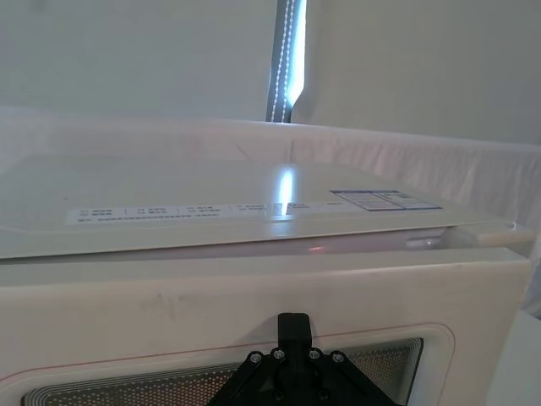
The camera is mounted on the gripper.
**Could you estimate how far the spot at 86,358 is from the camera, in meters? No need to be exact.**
0.16 m.

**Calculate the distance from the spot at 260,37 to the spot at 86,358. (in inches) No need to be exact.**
28 in.

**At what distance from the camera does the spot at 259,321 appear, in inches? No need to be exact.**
7 in.

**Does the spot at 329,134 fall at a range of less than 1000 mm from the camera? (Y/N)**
Y.

